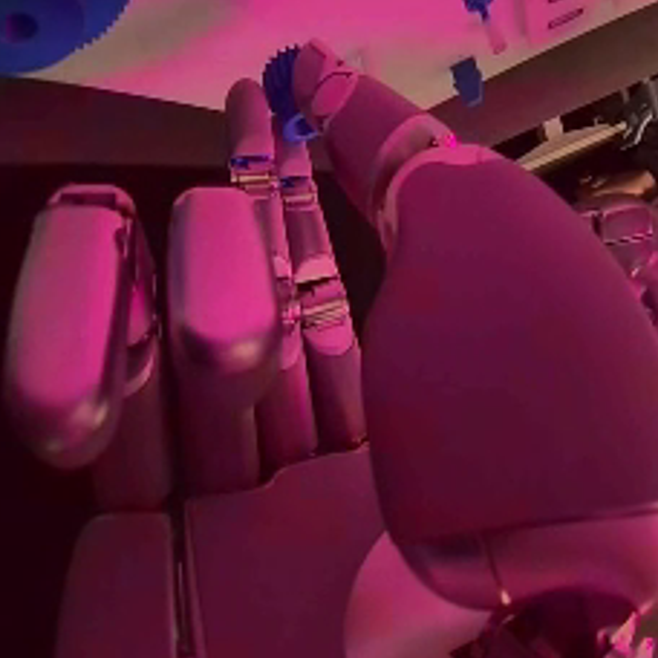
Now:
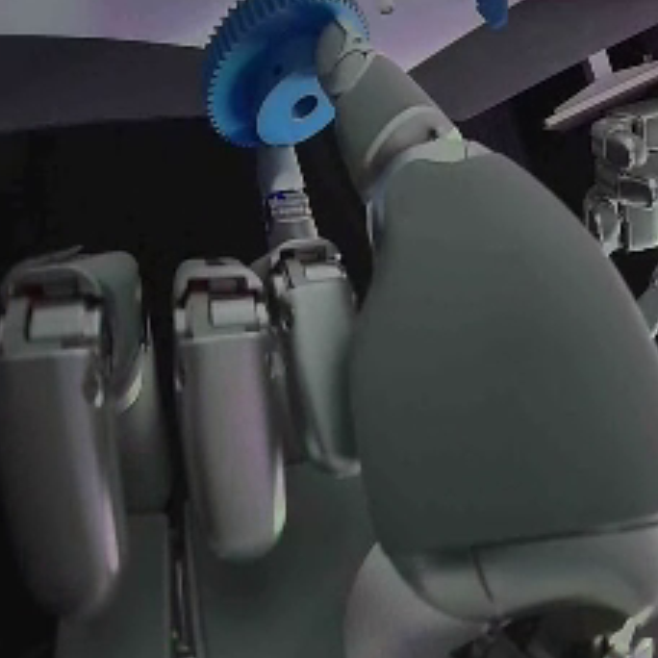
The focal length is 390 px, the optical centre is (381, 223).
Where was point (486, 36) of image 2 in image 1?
[457, 107]
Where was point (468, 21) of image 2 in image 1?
[443, 93]
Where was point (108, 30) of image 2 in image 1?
[104, 78]
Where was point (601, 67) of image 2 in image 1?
[554, 130]
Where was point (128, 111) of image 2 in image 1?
[107, 155]
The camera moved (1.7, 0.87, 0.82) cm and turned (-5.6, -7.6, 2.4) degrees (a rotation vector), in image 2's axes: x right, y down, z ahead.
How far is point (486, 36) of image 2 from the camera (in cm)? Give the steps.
Same point in image 1: (457, 107)
Lens distortion: too large to triangulate
Depth by eye ≈ 33.8 cm
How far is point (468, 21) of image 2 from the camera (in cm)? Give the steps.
Same point in image 1: (443, 93)
Lens distortion: too large to triangulate
Depth by eye ≈ 28.7 cm
